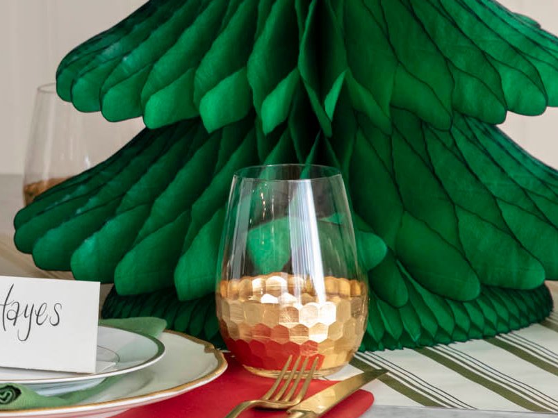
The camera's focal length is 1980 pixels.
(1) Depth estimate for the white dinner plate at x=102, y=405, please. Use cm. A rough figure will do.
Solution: 114 centimeters
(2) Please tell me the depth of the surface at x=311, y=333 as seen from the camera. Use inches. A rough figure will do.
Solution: 48 inches
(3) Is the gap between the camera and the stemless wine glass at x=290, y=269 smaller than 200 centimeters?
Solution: Yes
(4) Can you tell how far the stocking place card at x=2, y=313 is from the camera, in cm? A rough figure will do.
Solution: 123 centimeters
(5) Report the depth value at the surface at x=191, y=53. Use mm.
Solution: 1379 millimeters
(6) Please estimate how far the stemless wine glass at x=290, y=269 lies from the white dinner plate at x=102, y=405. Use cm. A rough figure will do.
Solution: 15 centimeters
